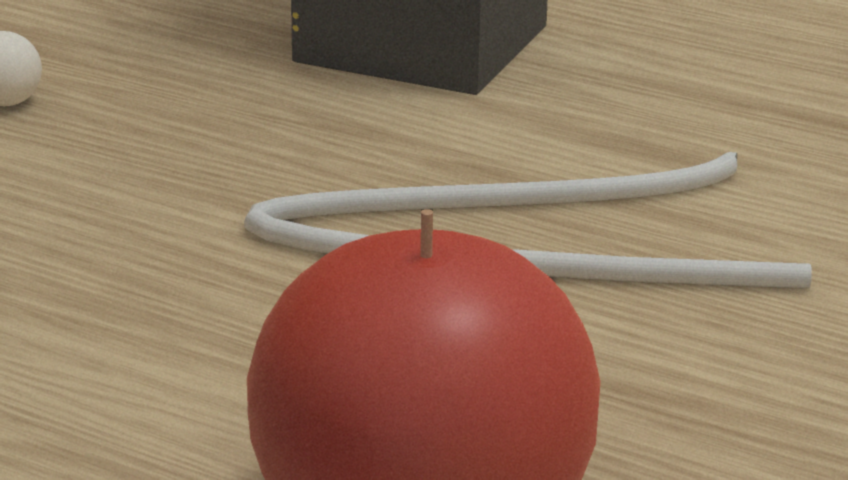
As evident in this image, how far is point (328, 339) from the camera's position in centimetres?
38.5

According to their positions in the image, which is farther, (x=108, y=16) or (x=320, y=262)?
(x=108, y=16)

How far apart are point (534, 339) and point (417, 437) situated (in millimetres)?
33

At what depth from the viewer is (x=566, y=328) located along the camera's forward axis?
397 millimetres

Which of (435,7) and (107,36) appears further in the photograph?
(107,36)

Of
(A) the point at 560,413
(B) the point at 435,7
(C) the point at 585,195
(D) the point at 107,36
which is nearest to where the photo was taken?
(A) the point at 560,413

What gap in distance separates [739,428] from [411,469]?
0.123 meters

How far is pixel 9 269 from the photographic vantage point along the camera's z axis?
0.536 meters

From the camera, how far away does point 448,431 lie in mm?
377

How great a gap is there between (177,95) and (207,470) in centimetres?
22.3

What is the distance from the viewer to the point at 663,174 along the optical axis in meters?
0.582

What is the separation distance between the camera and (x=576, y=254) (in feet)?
1.755

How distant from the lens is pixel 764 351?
503 mm

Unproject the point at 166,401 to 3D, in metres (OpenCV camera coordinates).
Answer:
(-0.065, 0.041, 0.477)

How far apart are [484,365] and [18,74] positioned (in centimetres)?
29.3

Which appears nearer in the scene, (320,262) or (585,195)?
(320,262)

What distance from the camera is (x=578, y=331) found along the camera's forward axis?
1.322 feet

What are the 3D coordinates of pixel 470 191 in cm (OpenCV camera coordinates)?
(1.4, -1.5, 57.1)

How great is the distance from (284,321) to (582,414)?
0.065 meters

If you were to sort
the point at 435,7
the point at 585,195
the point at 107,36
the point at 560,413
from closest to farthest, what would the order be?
1. the point at 560,413
2. the point at 585,195
3. the point at 435,7
4. the point at 107,36

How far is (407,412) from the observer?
1.236 ft

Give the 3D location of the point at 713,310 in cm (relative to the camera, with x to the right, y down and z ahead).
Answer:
(7.9, 1.9, 52.2)

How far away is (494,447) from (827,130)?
287 millimetres
